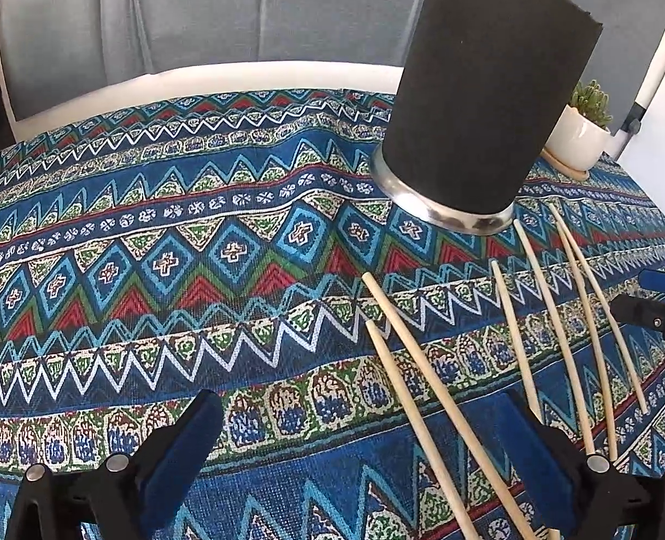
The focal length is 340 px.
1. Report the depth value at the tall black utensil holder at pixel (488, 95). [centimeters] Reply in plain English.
The estimated depth of the tall black utensil holder at pixel (488, 95) from the camera is 14.6 centimeters.
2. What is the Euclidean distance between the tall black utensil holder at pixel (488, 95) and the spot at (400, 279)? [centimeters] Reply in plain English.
Going straight from the tall black utensil holder at pixel (488, 95) to the spot at (400, 279) covers 11.1 centimeters.
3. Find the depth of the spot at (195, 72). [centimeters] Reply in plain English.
Measured from the camera, the spot at (195, 72) is 35.7 centimeters away.
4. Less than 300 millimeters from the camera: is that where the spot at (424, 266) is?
yep
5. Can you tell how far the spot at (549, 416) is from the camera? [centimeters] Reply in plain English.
In camera coordinates, the spot at (549, 416) has a depth of 13.0 centimeters.
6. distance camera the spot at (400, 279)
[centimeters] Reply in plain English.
From the viewpoint of this photo, the spot at (400, 279) is 17.3 centimeters away.
